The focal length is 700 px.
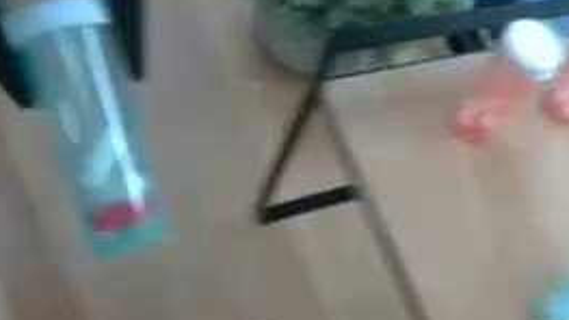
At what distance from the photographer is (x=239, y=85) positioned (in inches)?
20.07

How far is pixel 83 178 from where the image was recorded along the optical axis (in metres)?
0.199

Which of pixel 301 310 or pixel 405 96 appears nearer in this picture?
pixel 405 96

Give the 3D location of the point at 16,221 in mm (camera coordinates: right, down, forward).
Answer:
(-156, 38, 424)

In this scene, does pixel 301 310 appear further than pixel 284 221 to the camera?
No

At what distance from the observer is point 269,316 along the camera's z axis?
0.427m

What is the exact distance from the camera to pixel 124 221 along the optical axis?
19.9 centimetres

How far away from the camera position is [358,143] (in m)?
0.322

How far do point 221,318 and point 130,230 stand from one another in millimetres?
233

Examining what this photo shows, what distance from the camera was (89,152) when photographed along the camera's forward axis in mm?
198

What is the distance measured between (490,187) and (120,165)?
19.4cm

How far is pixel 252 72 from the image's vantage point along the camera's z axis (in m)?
0.518

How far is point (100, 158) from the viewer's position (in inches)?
7.77

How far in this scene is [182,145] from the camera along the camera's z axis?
1.558ft

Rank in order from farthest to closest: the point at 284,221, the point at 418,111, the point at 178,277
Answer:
the point at 284,221, the point at 178,277, the point at 418,111

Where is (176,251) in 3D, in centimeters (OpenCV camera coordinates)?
(-6.6, 5.8, 43.6)

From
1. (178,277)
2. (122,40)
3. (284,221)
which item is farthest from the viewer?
(284,221)

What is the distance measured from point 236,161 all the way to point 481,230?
20.5 centimetres

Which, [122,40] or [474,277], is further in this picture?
[474,277]

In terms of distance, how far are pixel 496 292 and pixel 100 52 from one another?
196 millimetres

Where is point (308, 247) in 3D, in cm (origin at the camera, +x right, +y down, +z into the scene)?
(1.6, 5.8, 45.8)

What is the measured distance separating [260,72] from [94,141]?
1.081 ft

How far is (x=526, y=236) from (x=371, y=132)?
8.9cm
